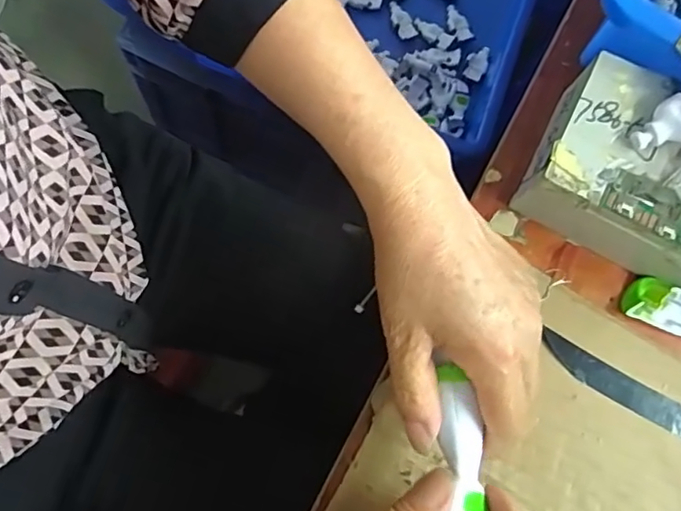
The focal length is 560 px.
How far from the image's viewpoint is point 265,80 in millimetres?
278

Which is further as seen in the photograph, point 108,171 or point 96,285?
point 108,171

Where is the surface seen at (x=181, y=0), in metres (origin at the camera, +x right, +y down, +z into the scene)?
(-0.073, -0.117, 0.256)

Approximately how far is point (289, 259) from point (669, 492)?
0.297 metres

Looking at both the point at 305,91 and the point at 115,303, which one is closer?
the point at 305,91

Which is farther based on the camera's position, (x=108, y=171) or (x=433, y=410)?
(x=108, y=171)

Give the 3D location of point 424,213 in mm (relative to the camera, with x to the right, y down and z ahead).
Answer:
(37, -19, 251)

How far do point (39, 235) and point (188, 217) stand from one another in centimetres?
14.9

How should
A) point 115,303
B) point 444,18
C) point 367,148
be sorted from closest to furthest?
point 367,148 → point 115,303 → point 444,18

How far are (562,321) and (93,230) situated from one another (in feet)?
0.934

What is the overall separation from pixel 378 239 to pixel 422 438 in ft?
0.314

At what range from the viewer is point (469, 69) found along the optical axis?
28.52 inches

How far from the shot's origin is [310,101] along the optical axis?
0.257 m

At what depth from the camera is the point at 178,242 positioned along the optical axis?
0.399 meters

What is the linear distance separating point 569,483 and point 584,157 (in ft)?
0.599

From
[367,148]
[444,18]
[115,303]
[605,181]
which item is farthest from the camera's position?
[444,18]

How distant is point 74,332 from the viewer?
1.061 feet

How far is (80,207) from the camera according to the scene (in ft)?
1.053

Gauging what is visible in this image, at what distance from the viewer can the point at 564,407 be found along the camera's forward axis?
330mm

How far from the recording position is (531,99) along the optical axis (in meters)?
0.395

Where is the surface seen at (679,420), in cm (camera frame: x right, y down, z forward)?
(19.5, 9.5, 33.2)

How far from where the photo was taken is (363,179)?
0.255 meters

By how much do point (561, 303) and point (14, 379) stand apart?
317 mm
